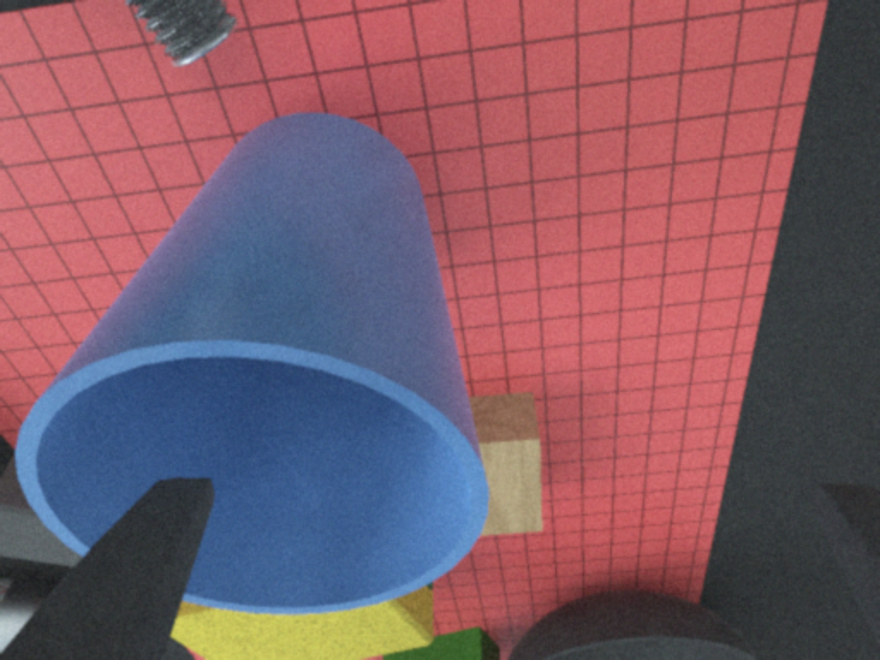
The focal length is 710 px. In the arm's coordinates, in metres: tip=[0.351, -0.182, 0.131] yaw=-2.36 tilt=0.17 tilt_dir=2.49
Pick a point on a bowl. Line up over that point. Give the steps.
Bowl: at (631, 623)
Spot straight below the gripper: (477, 150)
Error right in the picture ≈ 0.069 m
Error up in the picture ≈ -0.196 m
Picture right, in the arm's axes = (cos(yaw), sin(yaw)) = (cos(-2.36), sin(-2.36)) = (-0.710, -0.704)
Picture up, in the arm's axes = (-sin(yaw), cos(yaw)) = (0.704, -0.710)
Move = error right × picture right + error up × picture up = 0.069 × (-0.710, -0.704) + (-0.196) × (0.704, -0.710) = (-0.187, 0.091) m
New position = tip + move = (0.351, -0.182) + (-0.187, 0.091) = (0.164, -0.091) m
Distance to move = √((-0.187)² + 0.091²) = 0.208 m
Lined up before the move (within 0.02 m)? 0.208 ≥ 0.02, so no
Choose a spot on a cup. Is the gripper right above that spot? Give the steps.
Cup: at (267, 432)
Spot straight below the gripper: (477, 150)
Error right in the picture ≈ -0.052 m
Error up in the picture ≈ -0.045 m
Picture right, in the arm's axes = (cos(yaw), sin(yaw)) = (cos(-2.36), sin(-2.36)) = (-0.710, -0.704)
Picture up, in the arm's axes = (-sin(yaw), cos(yaw)) = (0.704, -0.710)
Move = error right × picture right + error up × picture up = -0.052 × (-0.710, -0.704) + (-0.045) × (0.704, -0.710) = (0.005, 0.069) m
New position = tip + move = (0.351, -0.182) + (0.005, 0.069) = (0.356, -0.113) m
Distance to move = √(0.005² + 0.069²) = 0.069 m
Lined up (within 0.02 m)? 0.069 ≥ 0.02, so no
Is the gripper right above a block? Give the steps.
Block: at (509, 461)
Spot straight below the gripper: (477, 150)
Error right in the picture ≈ 0.014 m
Error up in the picture ≈ -0.101 m
Picture right, in the arm's axes = (cos(yaw), sin(yaw)) = (cos(-2.36), sin(-2.36)) = (-0.710, -0.704)
Picture up, in the arm's axes = (-sin(yaw), cos(yaw)) = (0.704, -0.710)
Move = error right × picture right + error up × picture up = 0.014 × (-0.710, -0.704) + (-0.101) × (0.704, -0.710) = (-0.081, 0.062) m
New position = tip + move = (0.351, -0.182) + (-0.081, 0.062) = (0.270, -0.120) m
Distance to move = √((-0.081)² + 0.062²) = 0.102 m
Lined up (within 0.02 m)? 0.102 ≥ 0.02, so no
